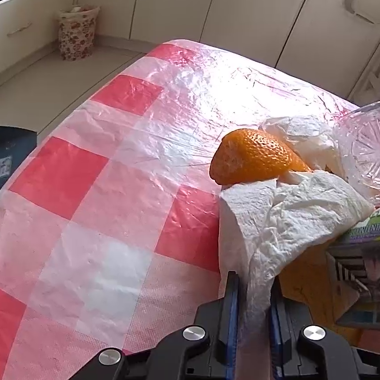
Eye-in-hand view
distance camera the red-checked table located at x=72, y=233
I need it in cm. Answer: approx. 15 cm
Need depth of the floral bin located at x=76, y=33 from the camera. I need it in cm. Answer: approx. 106 cm
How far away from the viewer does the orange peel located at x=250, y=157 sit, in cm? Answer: approx. 14 cm
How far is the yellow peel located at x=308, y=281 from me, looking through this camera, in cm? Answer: approx. 11 cm
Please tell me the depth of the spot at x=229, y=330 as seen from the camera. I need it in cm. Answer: approx. 8 cm
